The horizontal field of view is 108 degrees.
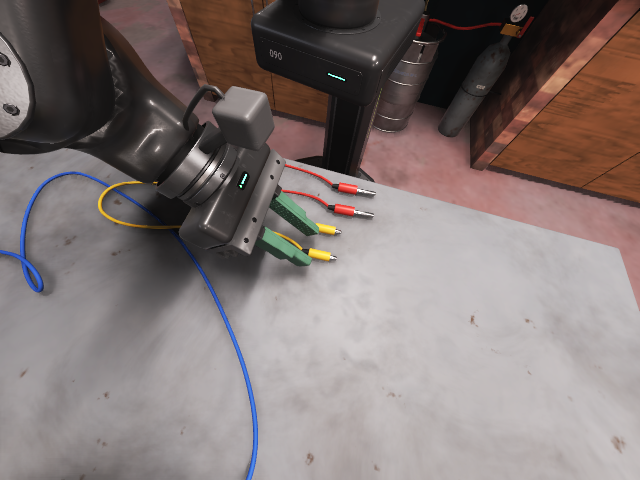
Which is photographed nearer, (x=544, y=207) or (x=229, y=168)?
(x=229, y=168)

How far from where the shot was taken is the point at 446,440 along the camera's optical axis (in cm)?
23.2

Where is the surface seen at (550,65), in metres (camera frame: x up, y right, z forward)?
(0.797, 1.053, 1.066)

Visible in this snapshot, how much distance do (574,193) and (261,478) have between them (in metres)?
2.194

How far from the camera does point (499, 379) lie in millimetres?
259

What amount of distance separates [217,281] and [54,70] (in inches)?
9.33

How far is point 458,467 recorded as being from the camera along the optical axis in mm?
223

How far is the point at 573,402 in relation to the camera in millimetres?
254

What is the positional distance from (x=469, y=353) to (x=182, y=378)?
31.6 centimetres

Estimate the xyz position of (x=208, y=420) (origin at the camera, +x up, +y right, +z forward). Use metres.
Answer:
(-0.176, -0.109, 0.227)

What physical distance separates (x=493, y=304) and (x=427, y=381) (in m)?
0.134

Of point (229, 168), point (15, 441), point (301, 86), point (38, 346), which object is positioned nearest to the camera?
point (229, 168)

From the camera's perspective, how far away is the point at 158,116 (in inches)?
5.80

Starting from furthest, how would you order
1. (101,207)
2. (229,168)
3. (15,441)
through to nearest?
(101,207) → (15,441) → (229,168)

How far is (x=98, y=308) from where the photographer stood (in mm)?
266

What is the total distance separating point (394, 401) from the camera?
244mm

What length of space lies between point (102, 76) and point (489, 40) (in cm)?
207.1

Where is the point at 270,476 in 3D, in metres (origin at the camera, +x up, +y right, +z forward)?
(-0.215, -0.045, 0.212)

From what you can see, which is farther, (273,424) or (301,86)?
(301,86)

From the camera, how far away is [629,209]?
1.474m

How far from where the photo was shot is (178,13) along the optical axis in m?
1.250

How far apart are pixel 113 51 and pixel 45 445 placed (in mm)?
331

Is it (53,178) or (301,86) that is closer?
(53,178)
